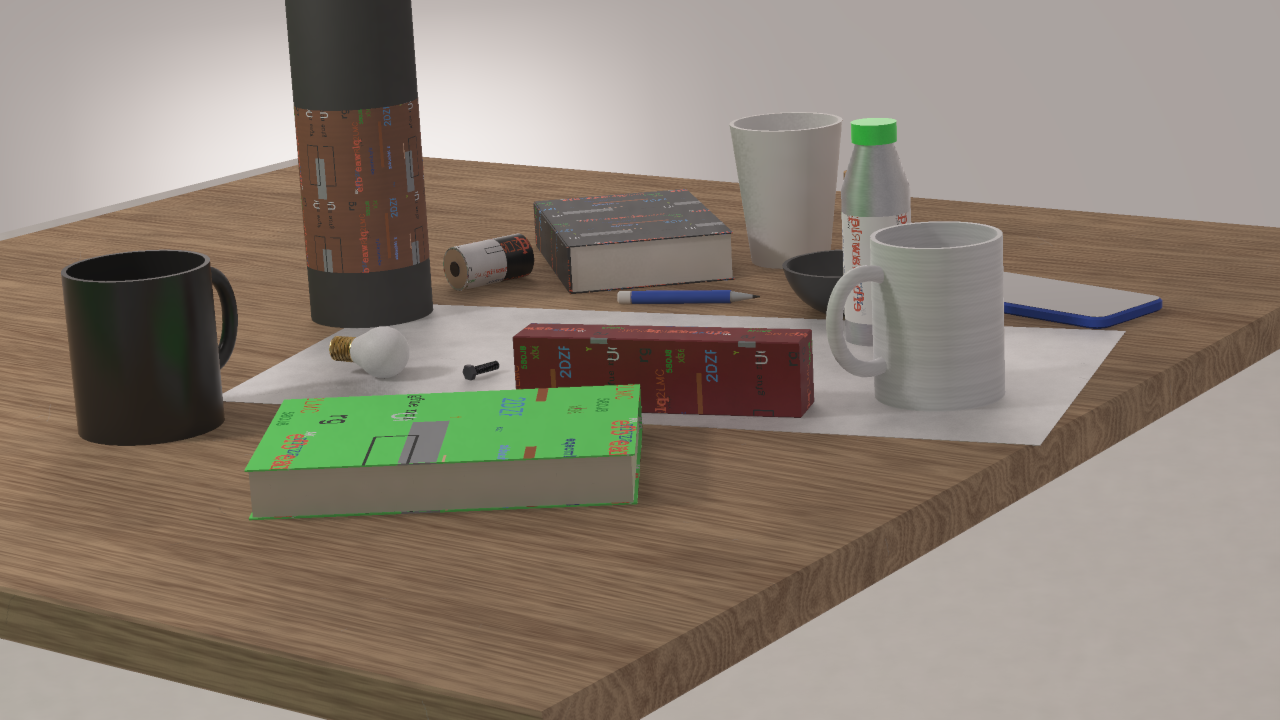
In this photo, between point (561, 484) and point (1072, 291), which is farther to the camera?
point (1072, 291)

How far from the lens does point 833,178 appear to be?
6.517 feet

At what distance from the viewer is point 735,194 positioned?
2.281 meters

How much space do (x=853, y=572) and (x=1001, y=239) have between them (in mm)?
309

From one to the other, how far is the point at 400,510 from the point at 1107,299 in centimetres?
59.0

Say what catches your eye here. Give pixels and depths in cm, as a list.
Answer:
- bolt [479,369]: 172.3 cm
- phone [1073,302]: 180.9 cm

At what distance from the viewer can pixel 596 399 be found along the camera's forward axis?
1551 millimetres

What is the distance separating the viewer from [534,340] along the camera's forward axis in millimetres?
1630

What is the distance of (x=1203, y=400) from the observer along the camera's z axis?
4.937m

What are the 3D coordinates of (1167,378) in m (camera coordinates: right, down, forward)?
(0.330, 0.012, 1.660)

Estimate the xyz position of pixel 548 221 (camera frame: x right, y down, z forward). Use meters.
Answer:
(-0.070, -0.106, 2.033)

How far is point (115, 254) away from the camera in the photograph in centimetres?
166.4

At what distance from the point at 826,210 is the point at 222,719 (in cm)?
190.4

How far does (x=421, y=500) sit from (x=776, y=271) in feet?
1.954

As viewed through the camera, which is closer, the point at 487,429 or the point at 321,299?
the point at 487,429

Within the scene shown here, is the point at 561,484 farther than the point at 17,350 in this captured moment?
No

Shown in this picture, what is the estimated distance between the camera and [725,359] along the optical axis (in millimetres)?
1598

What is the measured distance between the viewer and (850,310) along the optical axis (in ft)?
5.761
